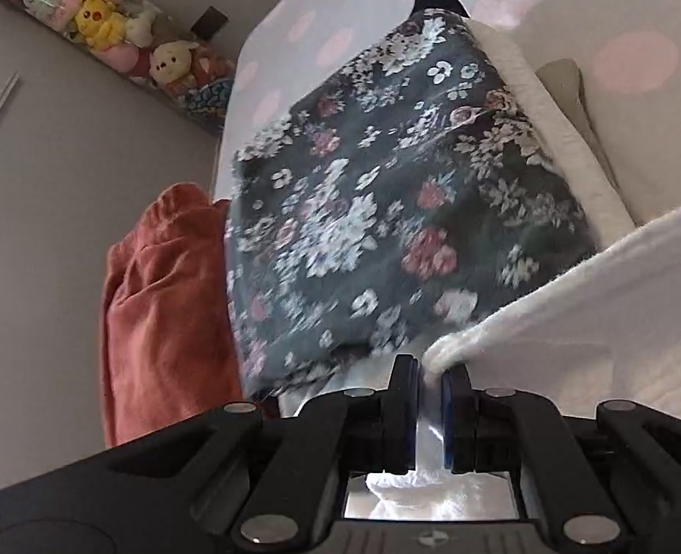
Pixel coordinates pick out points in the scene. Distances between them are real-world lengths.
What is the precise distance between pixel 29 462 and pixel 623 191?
4.310 ft

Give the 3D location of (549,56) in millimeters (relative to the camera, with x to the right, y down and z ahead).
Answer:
(180, -195, 431)

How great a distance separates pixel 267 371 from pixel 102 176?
59.25 inches

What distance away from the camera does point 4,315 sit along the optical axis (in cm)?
120.7

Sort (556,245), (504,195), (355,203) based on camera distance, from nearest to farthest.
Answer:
(556,245)
(504,195)
(355,203)

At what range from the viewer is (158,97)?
190.4 centimetres

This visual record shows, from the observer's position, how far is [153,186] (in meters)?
1.753

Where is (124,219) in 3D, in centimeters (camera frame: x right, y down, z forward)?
(-67.7, -16.7, 161.2)

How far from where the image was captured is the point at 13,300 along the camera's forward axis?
124.1 cm

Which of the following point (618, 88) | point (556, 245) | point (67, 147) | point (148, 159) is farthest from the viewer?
point (148, 159)

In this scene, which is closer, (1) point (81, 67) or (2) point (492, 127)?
(2) point (492, 127)

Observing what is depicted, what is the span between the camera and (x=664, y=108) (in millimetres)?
332

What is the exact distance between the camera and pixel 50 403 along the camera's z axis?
1211 mm

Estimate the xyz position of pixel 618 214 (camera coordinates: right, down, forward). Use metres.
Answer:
(0.144, -0.032, 0.258)

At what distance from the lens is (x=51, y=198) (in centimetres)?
143.7

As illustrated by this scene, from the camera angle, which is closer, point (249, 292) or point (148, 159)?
point (249, 292)

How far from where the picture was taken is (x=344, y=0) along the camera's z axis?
78.9 centimetres

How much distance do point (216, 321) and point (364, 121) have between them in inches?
7.91

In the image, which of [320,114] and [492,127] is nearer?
[492,127]

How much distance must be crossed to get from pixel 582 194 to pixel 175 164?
1.771m

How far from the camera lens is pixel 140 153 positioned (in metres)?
1.753

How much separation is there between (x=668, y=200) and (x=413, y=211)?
0.178m

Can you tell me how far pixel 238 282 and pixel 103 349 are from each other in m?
0.264
